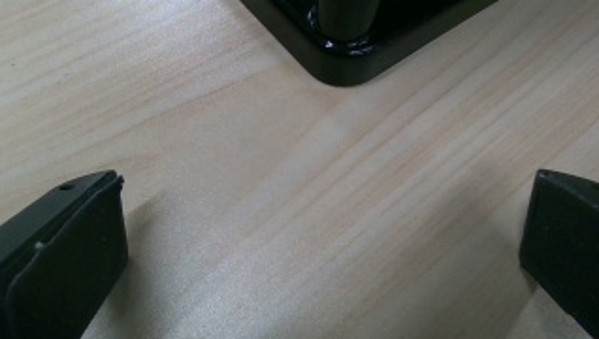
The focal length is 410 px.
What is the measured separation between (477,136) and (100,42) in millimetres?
115

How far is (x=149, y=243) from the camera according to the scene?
0.321 feet

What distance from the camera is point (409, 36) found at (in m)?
0.115

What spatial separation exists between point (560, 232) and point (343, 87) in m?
0.064

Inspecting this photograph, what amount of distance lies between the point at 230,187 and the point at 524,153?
79 mm

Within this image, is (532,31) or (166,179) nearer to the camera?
(166,179)

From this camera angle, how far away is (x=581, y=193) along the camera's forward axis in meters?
0.075

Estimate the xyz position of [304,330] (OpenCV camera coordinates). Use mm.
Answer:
(1, 36, 91)

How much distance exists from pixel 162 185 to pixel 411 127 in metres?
0.069

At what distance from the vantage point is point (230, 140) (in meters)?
0.110

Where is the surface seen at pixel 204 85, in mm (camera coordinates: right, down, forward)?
(-28, -24, 117)

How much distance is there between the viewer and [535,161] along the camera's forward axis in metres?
0.111

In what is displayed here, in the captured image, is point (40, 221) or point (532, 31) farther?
point (532, 31)

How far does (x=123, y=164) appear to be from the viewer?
106mm

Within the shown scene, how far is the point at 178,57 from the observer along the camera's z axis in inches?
4.77

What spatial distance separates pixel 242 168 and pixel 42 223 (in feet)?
0.174

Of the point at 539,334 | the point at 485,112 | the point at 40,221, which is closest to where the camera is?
the point at 40,221

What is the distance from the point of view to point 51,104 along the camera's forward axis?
0.370 feet

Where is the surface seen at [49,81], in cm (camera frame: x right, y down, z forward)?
(-7.3, -2.6, 11.6)

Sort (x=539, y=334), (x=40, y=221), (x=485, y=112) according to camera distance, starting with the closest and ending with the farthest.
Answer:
(x=40, y=221) < (x=539, y=334) < (x=485, y=112)

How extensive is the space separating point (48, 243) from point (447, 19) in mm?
116

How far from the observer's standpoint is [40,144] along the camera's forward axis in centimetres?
10.8

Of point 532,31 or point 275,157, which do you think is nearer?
point 275,157
